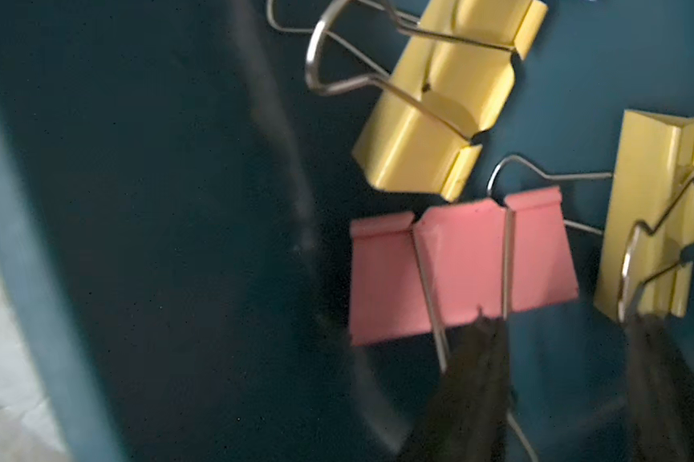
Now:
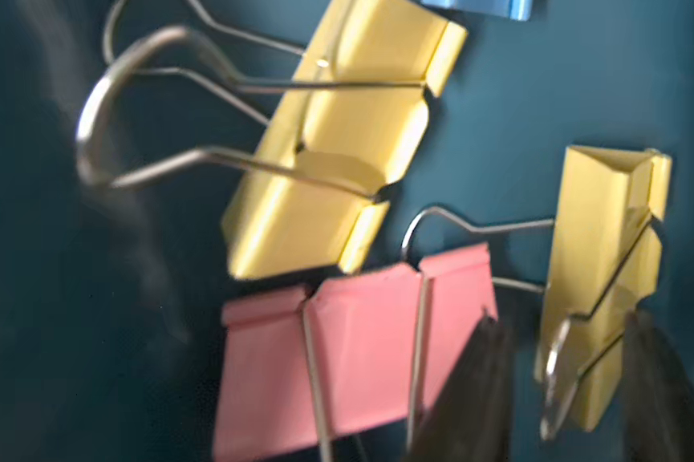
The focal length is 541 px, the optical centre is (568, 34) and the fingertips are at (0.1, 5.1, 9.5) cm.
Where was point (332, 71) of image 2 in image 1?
[452, 28]
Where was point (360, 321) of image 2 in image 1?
[456, 242]
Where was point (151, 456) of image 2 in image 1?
[302, 329]
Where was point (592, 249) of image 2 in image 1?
[646, 196]
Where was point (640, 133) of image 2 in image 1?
[686, 103]
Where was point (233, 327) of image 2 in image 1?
[358, 239]
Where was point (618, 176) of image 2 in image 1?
[671, 132]
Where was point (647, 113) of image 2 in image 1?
[692, 86]
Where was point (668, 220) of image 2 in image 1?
out of view
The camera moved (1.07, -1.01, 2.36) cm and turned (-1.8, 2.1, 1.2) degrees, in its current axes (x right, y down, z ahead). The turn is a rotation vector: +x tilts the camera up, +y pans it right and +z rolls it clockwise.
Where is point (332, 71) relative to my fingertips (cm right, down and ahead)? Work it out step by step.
Same point in image 1: (452, 28)
Lens distortion: small
With the camera's turn undone = (452, 28) rotated by (1.8, -2.1, -1.2) degrees = (431, 14)
Shift in x = 431 - 332 = 99 px
Pixels from centre = 431 - 568 = -137 px
Depth = (focal length * move right - pixels from centre * move ahead) / shift = (541 * 1.07 - (-137) * 2.36) / 99 = (578.87 - (-323.32)) / 99 = 902.19 / 99 = 9.1 cm
Right of the camera = (x - centre x) * depth / focal length = (332 - 568) * 9.1 / 541 = -4.0 cm
Down from the camera = (y - centre y) * depth / focal length = (71 - 34) * 9.1 / 541 = 0.6 cm
From the fingertips = (right, down, depth) - fingertips = (-4.0, 0.6, 9.1) - (0.1, 5.1, 9.5) = (-4.1, -4.5, -0.4) cm
Would the fingertips close on that exact spot? no
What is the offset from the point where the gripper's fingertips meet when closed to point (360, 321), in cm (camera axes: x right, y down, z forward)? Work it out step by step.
Same point in image 1: (456, 242)
Lens distortion: small
With the camera's turn undone = (456, 242) rotated by (1.8, -2.1, -1.2) degrees = (441, 227)
Shift in y = 227 - 321 = -94 px
Pixels from centre = 227 - 34 = 193 px
Depth = (focal length * move down - pixels from centre * move ahead) / shift = (541 * (-1.01) - 193 * 2.36) / (-94) = (-546.41 - 455.48) / (-94) = -1001.89 / (-94) = 10.7 cm
Right of the camera ~ -4.1 cm
Down from the camera ~ 5.2 cm
From the fingertips = (right, down, depth) - fingertips = (-4.1, 5.2, 10.7) - (0.1, 5.1, 9.5) = (-4.2, 0.1, 1.2) cm
Would the fingertips close on that exact spot? maybe
